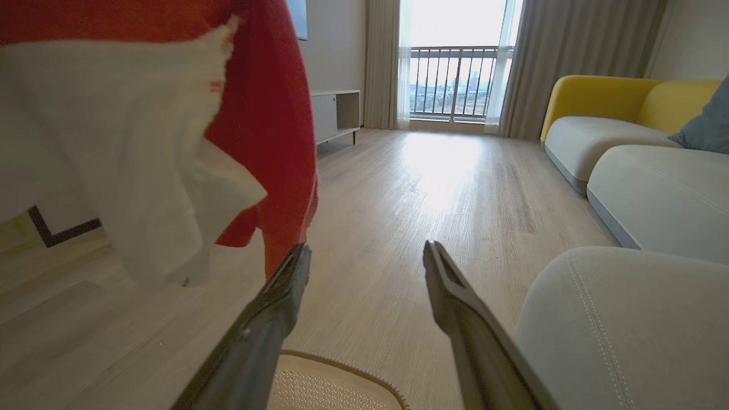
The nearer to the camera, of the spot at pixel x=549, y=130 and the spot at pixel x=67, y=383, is the spot at pixel x=67, y=383.
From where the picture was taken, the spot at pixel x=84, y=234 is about one hundred twenty centimetres away.
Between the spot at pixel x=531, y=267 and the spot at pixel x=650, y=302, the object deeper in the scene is the spot at pixel x=531, y=267.
